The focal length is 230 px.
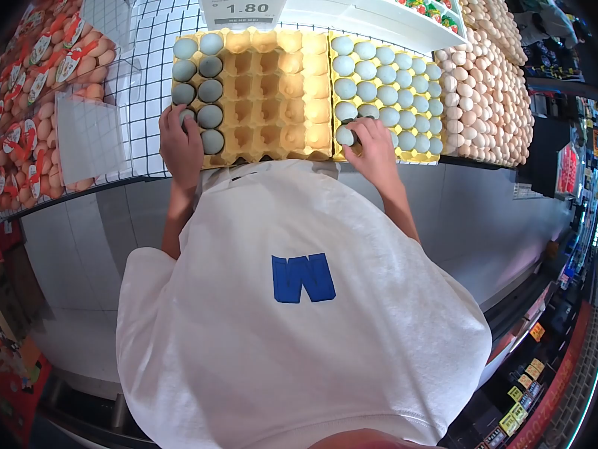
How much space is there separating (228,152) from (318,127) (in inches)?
7.20

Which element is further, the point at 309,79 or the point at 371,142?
the point at 309,79

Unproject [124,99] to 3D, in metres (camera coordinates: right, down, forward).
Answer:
(-0.378, -0.274, 0.332)

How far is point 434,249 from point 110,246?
2737mm

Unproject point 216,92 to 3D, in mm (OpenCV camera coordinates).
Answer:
(-141, -226, 328)

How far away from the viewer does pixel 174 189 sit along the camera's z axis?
1.124 ft

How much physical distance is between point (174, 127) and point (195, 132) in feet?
0.12

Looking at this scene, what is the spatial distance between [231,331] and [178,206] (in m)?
0.26

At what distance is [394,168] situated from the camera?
374mm

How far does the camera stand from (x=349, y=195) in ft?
0.91

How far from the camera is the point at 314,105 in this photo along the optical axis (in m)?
0.42

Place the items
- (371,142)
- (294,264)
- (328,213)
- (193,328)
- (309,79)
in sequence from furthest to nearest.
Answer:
(309,79) > (371,142) > (328,213) > (294,264) > (193,328)

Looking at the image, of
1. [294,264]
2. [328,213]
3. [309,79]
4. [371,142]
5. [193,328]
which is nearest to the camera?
[193,328]

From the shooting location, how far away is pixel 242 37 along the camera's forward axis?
32.0 centimetres

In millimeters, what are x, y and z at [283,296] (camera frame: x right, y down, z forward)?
(-13, 58, 178)

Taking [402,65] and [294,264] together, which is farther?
[402,65]

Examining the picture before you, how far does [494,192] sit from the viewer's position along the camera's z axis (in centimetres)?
177.7

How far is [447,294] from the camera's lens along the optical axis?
0.571 feet

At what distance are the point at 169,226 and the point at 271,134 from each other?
0.25 m

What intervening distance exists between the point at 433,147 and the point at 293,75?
1.177 feet

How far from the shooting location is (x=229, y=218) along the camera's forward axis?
225 mm

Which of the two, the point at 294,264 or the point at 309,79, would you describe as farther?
the point at 309,79

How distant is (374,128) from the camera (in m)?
0.36
